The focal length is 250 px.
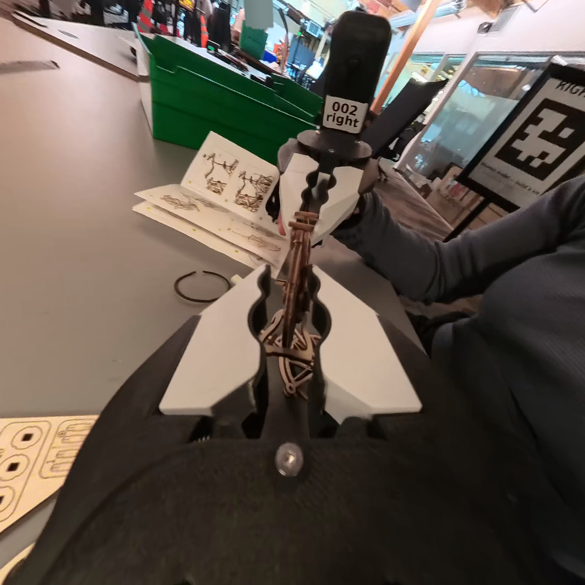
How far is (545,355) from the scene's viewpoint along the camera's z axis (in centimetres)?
24.4

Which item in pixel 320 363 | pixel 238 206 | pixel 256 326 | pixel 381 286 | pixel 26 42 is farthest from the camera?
pixel 26 42

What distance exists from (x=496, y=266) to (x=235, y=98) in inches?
18.33

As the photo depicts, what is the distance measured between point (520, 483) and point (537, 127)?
875mm

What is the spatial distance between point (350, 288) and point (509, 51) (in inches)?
241.48

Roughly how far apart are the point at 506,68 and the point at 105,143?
645.3 cm

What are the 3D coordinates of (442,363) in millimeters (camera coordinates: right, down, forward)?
(227, 108, 372)

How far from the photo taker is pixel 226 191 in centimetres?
32.8

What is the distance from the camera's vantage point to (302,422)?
0.17 m

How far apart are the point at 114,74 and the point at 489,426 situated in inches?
34.49

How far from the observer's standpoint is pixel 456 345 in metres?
0.36

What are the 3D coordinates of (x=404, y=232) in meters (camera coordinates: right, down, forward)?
(0.170, -0.092, 0.373)

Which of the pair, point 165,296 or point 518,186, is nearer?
point 165,296

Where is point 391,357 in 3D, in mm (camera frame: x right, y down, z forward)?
(31, 21, 78)

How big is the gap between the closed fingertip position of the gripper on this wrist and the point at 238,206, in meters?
0.22

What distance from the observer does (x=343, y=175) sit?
206mm

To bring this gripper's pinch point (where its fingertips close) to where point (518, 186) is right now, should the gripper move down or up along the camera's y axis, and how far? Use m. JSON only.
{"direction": "up", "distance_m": 0.294}

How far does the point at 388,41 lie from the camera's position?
7.18 inches

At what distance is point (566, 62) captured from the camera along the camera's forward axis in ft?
10.76

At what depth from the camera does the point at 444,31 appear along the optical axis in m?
4.86

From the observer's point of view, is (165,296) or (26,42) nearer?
(165,296)

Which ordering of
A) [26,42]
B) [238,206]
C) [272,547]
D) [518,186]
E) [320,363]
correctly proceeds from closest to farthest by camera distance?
[272,547] → [320,363] → [238,206] → [26,42] → [518,186]

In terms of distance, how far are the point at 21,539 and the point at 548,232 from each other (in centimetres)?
51.5

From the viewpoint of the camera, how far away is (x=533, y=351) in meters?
0.25

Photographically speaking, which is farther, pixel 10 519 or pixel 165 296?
pixel 165 296

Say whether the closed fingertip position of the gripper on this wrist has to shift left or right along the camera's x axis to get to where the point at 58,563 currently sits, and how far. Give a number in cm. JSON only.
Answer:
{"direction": "left", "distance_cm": 3.8}

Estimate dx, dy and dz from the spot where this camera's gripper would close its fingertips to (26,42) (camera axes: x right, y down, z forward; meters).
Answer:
(-0.468, -0.425, 0.280)
